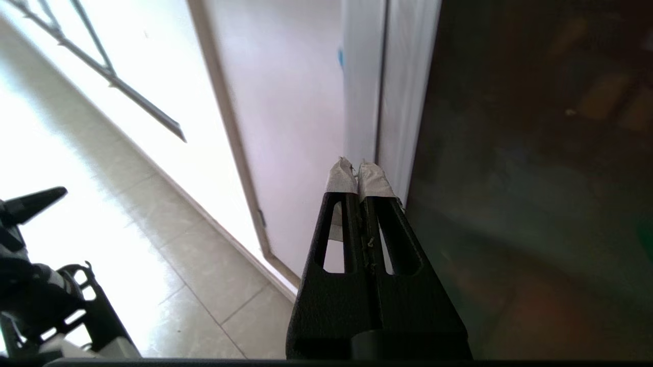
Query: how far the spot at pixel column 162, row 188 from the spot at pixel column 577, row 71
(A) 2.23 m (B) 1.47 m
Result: A
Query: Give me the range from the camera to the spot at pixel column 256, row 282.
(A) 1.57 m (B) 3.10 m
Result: A
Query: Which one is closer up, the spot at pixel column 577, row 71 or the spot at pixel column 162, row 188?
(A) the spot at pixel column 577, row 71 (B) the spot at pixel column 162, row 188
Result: A
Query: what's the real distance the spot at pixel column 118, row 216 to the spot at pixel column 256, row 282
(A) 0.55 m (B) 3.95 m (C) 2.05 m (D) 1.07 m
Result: D
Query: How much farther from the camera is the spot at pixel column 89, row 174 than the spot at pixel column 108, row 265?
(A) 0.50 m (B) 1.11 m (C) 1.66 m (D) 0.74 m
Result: A
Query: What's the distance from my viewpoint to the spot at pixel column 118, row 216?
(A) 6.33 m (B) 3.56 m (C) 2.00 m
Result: C
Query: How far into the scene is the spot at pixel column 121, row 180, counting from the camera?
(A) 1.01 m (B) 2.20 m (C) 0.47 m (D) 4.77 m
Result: B
